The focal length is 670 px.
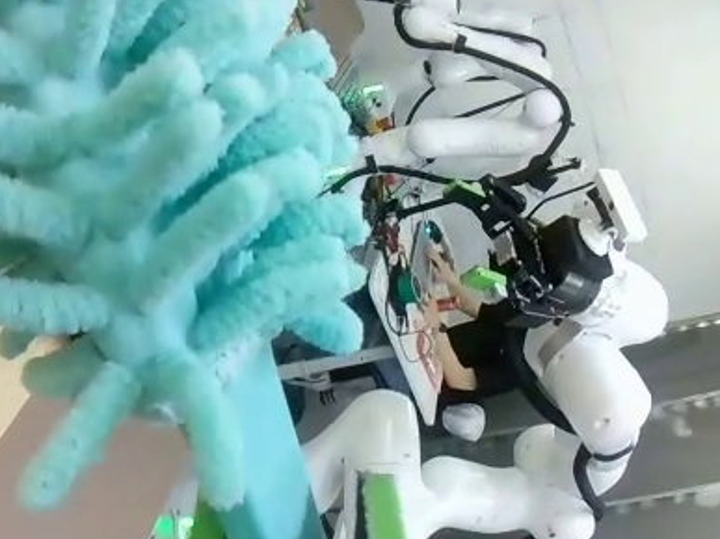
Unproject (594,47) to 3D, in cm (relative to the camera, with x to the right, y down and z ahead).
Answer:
(117.9, -113.1, 315.1)

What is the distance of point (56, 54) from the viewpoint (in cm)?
8.1

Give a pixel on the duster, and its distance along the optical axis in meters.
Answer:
[110,170], 0.085 meters

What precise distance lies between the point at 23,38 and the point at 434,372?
236.8cm

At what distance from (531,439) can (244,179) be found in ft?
3.564

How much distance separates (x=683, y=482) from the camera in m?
3.086

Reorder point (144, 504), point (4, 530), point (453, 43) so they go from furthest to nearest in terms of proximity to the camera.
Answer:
point (453, 43) → point (144, 504) → point (4, 530)

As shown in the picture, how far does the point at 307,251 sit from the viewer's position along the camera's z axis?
3.93 inches

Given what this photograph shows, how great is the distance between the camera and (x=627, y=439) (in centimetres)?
72.2

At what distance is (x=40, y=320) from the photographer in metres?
0.086

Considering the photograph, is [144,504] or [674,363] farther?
[674,363]

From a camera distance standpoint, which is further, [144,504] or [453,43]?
[453,43]

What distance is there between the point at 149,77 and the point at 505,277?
0.535 m

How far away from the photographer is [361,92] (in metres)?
2.556

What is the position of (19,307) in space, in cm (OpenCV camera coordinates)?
(-4.6, 0.4, 8.4)

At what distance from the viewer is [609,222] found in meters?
0.613

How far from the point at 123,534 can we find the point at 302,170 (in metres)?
0.733

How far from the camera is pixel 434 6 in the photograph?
1.770 m
